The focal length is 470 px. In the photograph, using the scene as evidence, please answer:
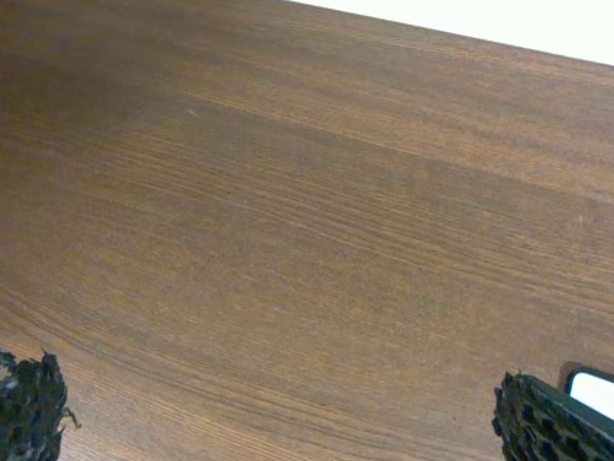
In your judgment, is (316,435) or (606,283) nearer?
(316,435)

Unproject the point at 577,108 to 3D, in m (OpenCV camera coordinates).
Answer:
(0.262, -0.119, 0.462)

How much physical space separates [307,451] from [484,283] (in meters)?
0.204

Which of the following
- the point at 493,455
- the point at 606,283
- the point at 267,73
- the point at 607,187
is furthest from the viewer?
the point at 267,73

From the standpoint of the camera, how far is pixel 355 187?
449mm

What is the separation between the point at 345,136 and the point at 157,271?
22.3 cm

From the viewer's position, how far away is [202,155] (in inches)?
18.52

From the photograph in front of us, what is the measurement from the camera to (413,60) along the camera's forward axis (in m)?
0.493

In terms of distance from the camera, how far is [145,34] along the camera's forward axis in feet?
1.729

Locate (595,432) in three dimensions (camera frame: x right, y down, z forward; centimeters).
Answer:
(4.5, 3.1, 7.3)

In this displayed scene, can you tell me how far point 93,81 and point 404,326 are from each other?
1.367ft

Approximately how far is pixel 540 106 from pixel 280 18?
28.9 cm

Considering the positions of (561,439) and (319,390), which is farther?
(319,390)

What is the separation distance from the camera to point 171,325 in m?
0.415

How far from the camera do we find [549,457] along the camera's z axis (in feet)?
0.278

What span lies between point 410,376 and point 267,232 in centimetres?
17.7

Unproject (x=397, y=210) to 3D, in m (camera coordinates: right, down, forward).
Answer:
(0.083, -0.018, 0.439)

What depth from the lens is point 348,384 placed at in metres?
0.389

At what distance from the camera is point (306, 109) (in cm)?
48.1

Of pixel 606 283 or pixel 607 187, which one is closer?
pixel 606 283

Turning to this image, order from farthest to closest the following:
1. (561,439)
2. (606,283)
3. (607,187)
(607,187), (606,283), (561,439)

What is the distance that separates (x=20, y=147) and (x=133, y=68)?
5.77 inches

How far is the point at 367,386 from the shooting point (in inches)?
15.26
